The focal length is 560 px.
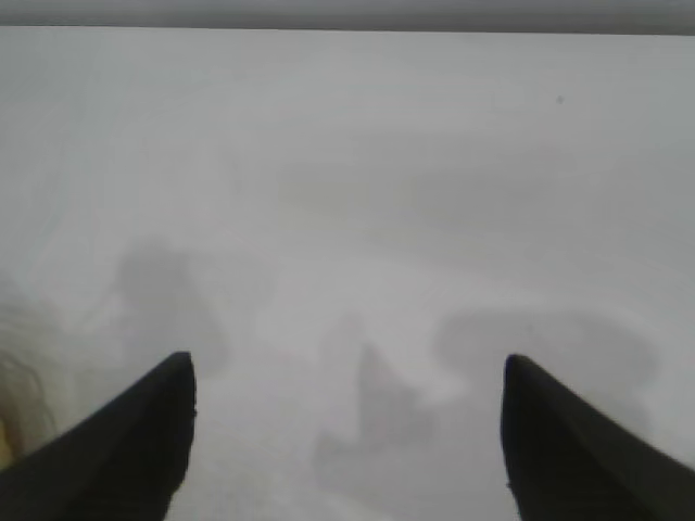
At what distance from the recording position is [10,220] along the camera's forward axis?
1.378 feet

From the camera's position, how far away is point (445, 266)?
0.30 metres

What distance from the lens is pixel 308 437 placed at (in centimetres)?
29.2

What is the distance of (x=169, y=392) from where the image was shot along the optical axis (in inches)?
4.08

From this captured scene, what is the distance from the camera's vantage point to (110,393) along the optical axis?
336mm

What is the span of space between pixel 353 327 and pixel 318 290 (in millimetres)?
31

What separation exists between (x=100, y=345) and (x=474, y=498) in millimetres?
240

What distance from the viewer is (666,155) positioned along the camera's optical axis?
0.29 meters

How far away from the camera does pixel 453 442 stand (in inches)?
10.61

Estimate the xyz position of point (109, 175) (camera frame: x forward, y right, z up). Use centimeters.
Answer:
(40.6, -17.5, 5.3)

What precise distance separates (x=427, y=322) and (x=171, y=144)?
0.23 metres

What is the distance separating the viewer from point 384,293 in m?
0.30

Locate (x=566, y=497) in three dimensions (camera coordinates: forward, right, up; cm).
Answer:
(9.1, 3.5, -4.0)

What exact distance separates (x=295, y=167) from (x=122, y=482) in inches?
11.14

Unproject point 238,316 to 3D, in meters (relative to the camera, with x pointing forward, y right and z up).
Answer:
(0.329, -0.067, -0.040)

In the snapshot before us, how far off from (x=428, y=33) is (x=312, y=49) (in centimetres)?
8.5

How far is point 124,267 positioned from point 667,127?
0.33 metres

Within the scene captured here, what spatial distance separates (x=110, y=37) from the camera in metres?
0.47

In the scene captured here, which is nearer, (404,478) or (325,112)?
(404,478)

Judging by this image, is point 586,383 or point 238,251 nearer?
point 586,383

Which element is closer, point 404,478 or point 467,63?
point 404,478

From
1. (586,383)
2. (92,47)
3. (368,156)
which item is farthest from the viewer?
(92,47)

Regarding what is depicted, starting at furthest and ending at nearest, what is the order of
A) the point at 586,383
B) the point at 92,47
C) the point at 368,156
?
the point at 92,47 > the point at 368,156 > the point at 586,383
